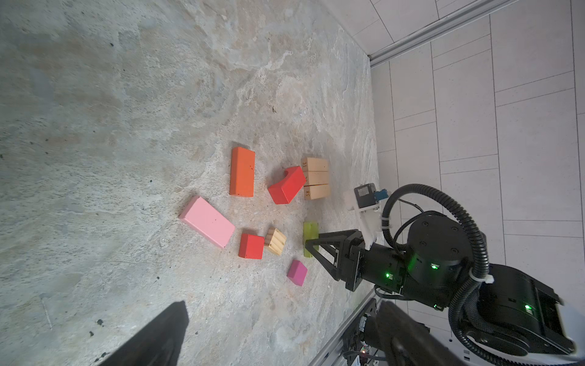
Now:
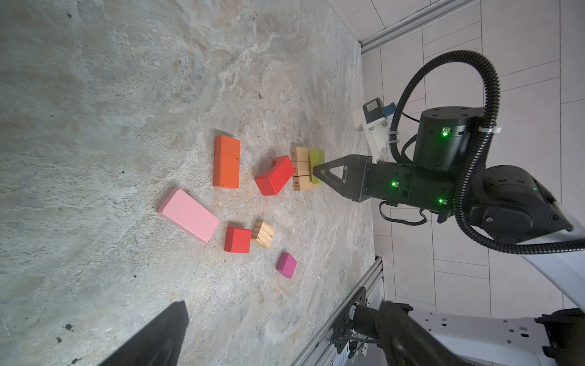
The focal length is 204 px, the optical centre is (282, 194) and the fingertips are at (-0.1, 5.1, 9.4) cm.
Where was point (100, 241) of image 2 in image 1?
[129, 243]
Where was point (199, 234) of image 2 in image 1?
[216, 239]
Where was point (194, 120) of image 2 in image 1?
[213, 133]
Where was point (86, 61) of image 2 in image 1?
[124, 83]
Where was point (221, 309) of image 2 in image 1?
[235, 313]
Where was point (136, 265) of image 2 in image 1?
[159, 267]
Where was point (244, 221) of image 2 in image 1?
[257, 228]
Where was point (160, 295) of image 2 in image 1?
[179, 296]
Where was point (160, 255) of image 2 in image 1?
[180, 259]
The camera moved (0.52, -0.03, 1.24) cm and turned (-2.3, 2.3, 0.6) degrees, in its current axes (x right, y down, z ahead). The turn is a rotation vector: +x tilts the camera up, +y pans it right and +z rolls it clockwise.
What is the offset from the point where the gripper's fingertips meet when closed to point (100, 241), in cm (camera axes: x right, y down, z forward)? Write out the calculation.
Match in image 1: (129, 243)
Lens distortion: small
Without the rotation = (129, 243) rotated by (2.3, -2.3, -0.6) degrees = (118, 237)
Shift in x = 118 - 100 = 18 px
Pixels from centre = 118 - 282 = -164 px
Depth = (focal length * move right - pixels from centre * move ahead) / shift = (204 * 0.52 - (-164) * 1.24) / 18 = (106.08 - (-203.36)) / 18 = 309.44 / 18 = 17.2 cm
Right of the camera ~ -15.4 cm
Down from the camera ~ 3.6 cm
Offset = (right, down, depth) - fingertips = (-15.4, 3.6, 17.2) - (-0.1, 5.1, 9.4) = (-15.3, -1.5, 7.8) cm
Would the fingertips close on that exact spot? no
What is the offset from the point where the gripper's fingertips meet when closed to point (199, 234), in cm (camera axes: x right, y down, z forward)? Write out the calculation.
Match in image 1: (216, 239)
Lens distortion: small
Without the rotation = (216, 239) rotated by (2.3, -2.3, -0.6) degrees = (208, 232)
Shift in x = 208 - 199 = 9 px, too small to triangulate
Estimated depth ~ 22.6 cm
Right of the camera ~ -9.1 cm
Down from the camera ~ 4.0 cm
Offset = (right, down, depth) - fingertips = (-9.1, 4.0, 22.6) - (-0.1, 5.1, 9.4) = (-9.0, -1.1, 13.2) cm
Would the fingertips close on that exact spot? no
